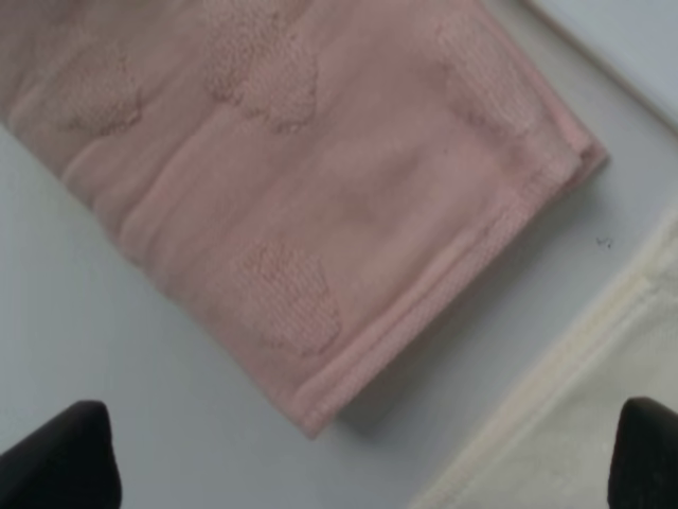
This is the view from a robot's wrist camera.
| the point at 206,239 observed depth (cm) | 19.2 |
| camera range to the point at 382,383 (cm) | 19.5 |
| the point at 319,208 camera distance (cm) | 19.1 |
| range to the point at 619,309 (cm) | 18.5 |
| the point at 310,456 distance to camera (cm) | 19.9 |
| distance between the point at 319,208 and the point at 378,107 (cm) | 3.5 |
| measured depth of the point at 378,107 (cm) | 18.9 |
